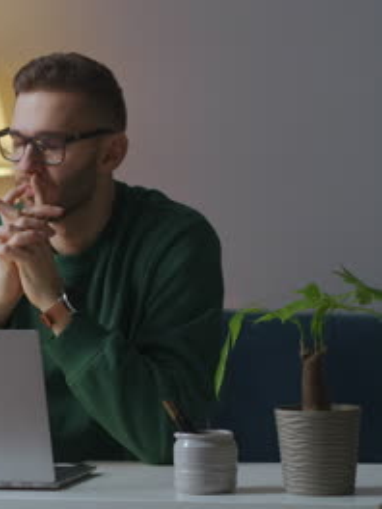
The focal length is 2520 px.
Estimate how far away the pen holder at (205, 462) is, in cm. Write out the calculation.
Edge pixels: (206, 429), (206, 494)
True size across the line of sight ≈ 9.6 cm
Size in pixels = 494 − 429 = 65 px
Depth = focal length × true size / size in pixels = 2520 × 9.6 / 65 = 372.2 cm
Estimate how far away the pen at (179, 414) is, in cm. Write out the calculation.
Edge pixels: (164, 400), (189, 432)
True size across the line of sight ≈ 6.0 cm
Size in pixels = √((189 − 164)² + (432 − 400)²) = 41 px
Depth = focal length × true size / size in pixels = 2520 × 6.0 / 41 = 368.8 cm
